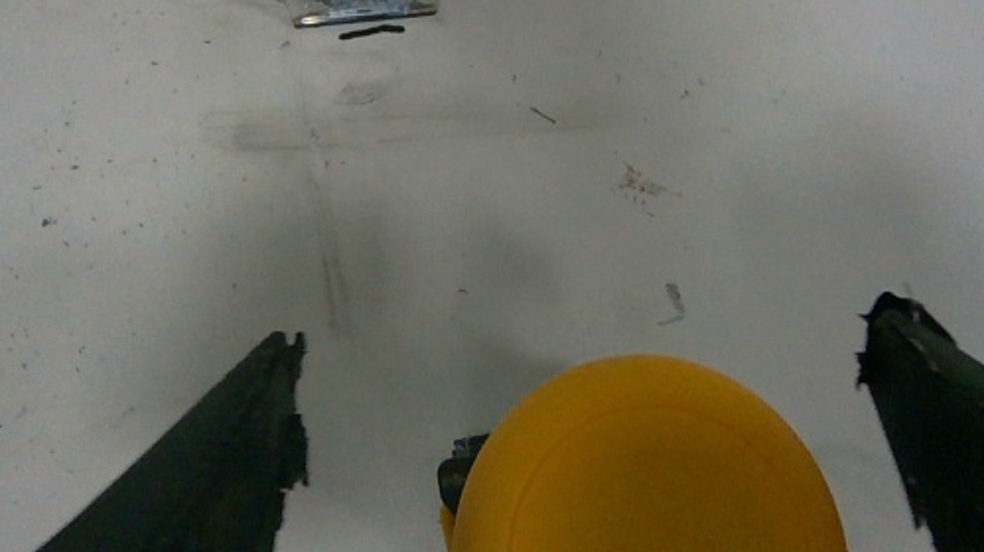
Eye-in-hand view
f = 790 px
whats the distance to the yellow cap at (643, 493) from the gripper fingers 1.1 inches
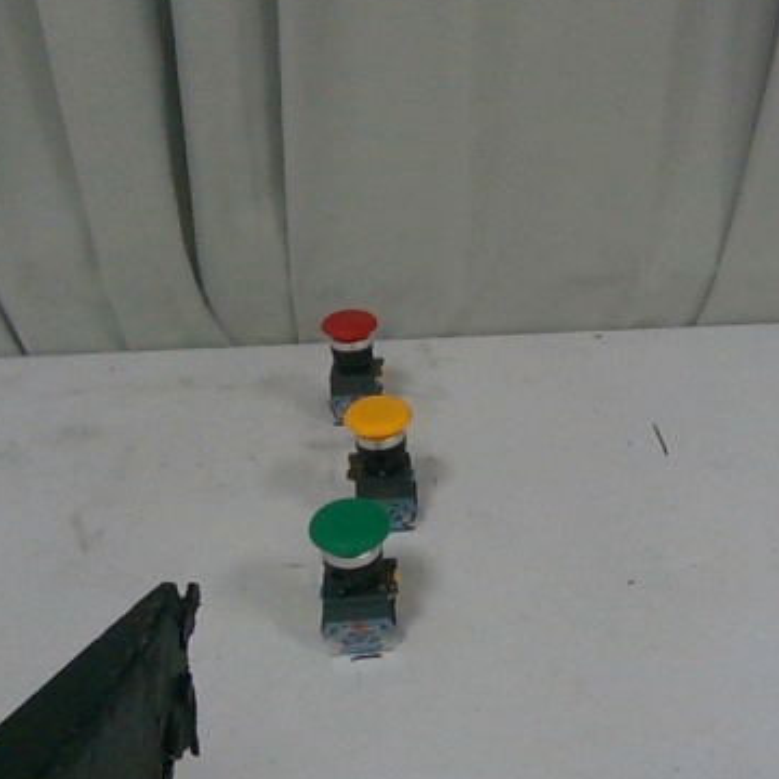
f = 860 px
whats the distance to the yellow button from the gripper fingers 15.0 inches
